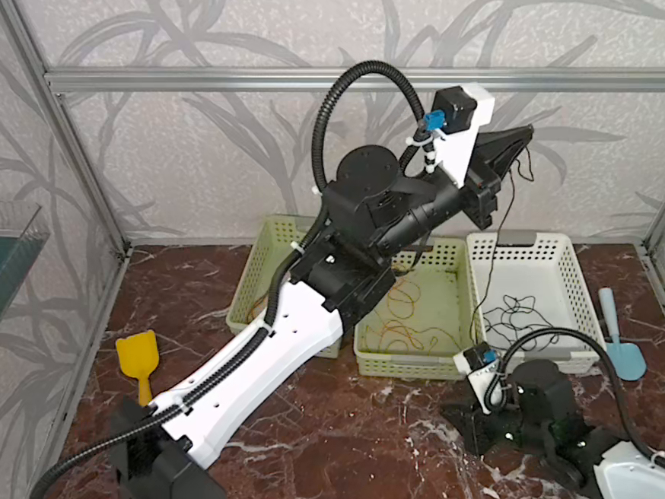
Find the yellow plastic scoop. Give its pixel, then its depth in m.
(139, 354), 1.043 m
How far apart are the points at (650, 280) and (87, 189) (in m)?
1.171
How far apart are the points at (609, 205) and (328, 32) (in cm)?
70.7
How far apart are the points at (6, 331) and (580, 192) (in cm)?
111.6
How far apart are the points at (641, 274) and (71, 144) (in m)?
1.165
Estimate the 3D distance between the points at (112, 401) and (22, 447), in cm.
15.3
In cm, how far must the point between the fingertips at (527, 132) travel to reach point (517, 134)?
2.1
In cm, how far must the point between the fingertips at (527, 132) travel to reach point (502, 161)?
3.9
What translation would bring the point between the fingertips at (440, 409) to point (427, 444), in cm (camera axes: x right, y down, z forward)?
-1.3, 7.4, 7.3
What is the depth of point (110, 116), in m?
1.038
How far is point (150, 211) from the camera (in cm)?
122.0
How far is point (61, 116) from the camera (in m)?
0.998
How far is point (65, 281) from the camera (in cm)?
107.3
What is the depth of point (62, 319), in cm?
106.1
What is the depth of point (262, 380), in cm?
50.1
